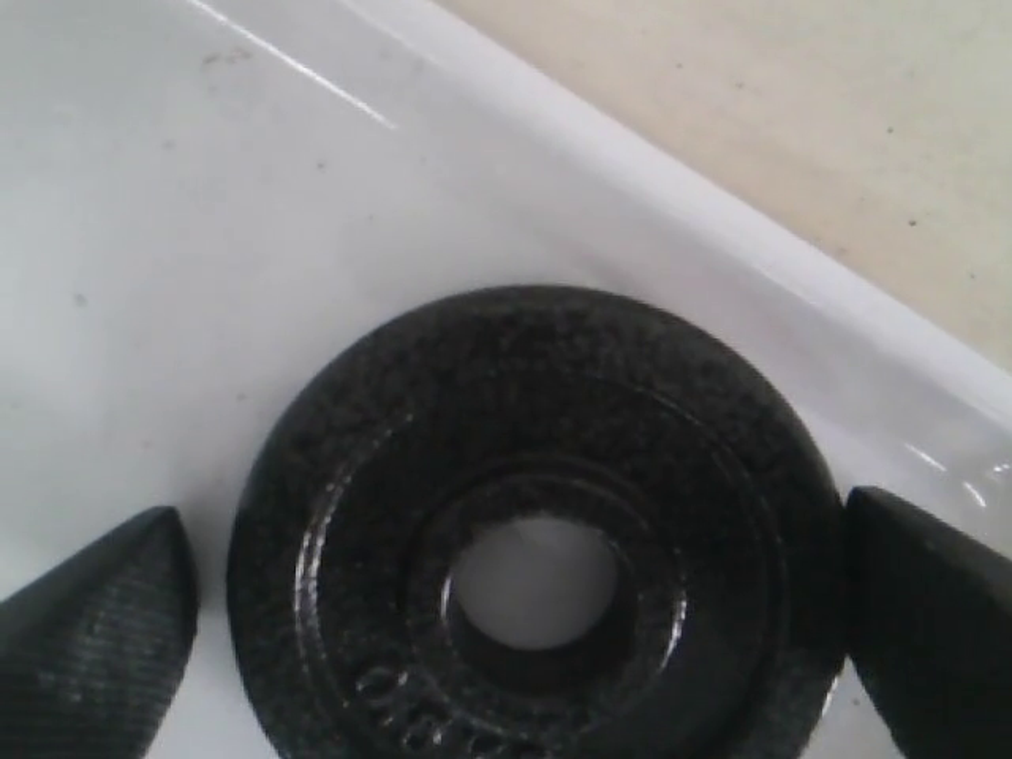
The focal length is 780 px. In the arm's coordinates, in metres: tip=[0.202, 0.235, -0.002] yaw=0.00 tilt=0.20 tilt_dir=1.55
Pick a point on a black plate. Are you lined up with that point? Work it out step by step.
Black plate: at (397, 476)
Going straight down, the gripper lands at: (513, 564)
Offset right in the image ≈ -0.016 m
Offset up in the image ≈ 0.018 m
Image right, in the arm's axes = (cos(yaw), sin(yaw)) = (cos(0.00), sin(0.00)) = (1.000, 0.000)
Image up, in the arm's axes = (-sin(yaw), cos(yaw)) = (0.000, 1.000)
Move = offset right * image right + offset up * image up = -0.016 * (1.000, 0.000) + 0.018 * (0.000, 1.000) = (-0.016, 0.018) m
New position = tip + move = (0.202, 0.235) + (-0.016, 0.018) = (0.186, 0.253) m
Length of the move = sqrt((-0.016)^2 + 0.018^2) = 0.024 m
Lined up (within 0.02 m)? 0.024 >= 0.02, so no
